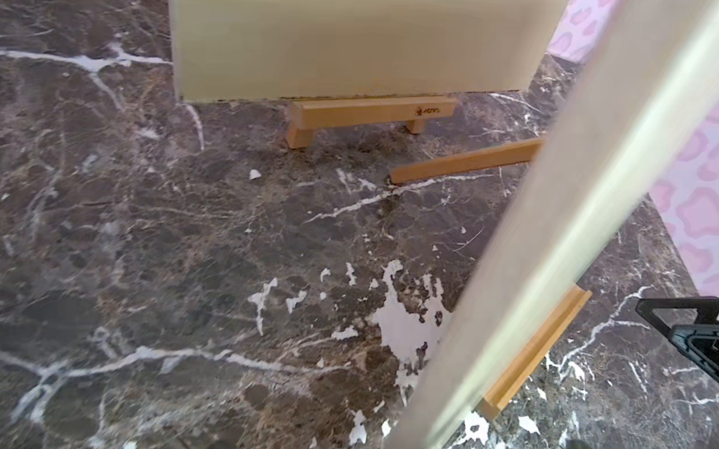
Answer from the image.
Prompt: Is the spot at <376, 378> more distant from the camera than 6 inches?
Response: yes

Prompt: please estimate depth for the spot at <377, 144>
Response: That's 43.2 centimeters.

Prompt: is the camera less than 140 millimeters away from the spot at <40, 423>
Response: no

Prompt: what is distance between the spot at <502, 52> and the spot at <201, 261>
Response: 37.9 centimeters or so.

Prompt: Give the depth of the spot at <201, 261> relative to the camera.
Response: Looks like 30.1 centimeters.

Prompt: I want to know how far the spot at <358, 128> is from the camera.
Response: About 43.0 centimeters.

